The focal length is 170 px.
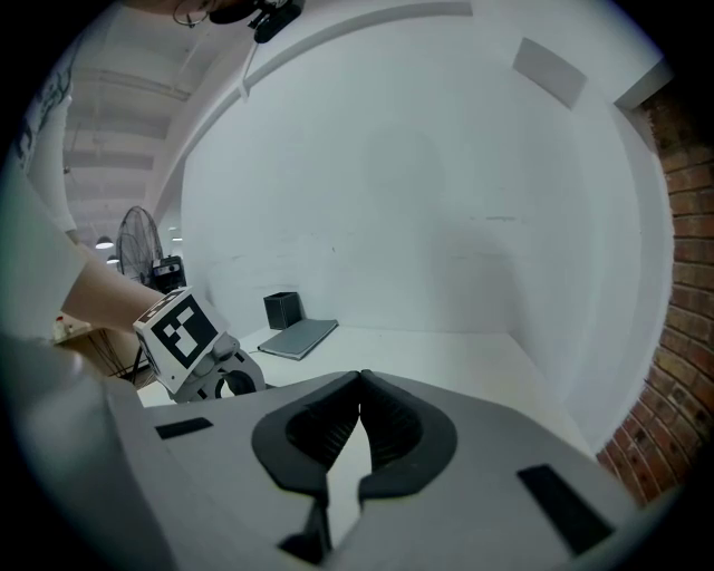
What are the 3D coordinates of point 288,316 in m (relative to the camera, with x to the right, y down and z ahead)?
(-0.245, 0.111, 0.560)

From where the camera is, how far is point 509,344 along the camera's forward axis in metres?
0.336

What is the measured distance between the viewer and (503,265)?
358 millimetres

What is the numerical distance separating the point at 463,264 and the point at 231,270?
1.022 m

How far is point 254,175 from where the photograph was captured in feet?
2.004

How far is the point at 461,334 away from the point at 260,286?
79.3cm

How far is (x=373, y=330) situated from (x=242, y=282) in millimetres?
683

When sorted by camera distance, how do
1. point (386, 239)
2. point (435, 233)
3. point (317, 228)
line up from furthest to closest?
point (317, 228) > point (386, 239) > point (435, 233)

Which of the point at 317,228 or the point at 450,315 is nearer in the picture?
the point at 450,315

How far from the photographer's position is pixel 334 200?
0.498m

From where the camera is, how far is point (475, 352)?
0.339 m

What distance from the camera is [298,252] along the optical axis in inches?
22.93

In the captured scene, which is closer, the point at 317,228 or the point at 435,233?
the point at 435,233

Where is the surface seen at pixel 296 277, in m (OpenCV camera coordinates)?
(-0.231, -0.028, 0.606)

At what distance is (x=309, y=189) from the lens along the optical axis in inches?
20.61

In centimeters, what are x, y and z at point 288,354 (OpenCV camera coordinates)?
(-18.2, 18.2, 40.4)

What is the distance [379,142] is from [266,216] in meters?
0.510

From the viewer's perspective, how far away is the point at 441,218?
39.9 centimetres

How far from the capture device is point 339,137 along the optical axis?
45.2cm

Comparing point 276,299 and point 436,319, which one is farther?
point 276,299

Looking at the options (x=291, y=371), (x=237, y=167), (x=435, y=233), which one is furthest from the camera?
(x=237, y=167)

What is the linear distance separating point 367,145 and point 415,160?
15.7cm

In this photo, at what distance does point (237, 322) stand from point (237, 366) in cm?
86.8
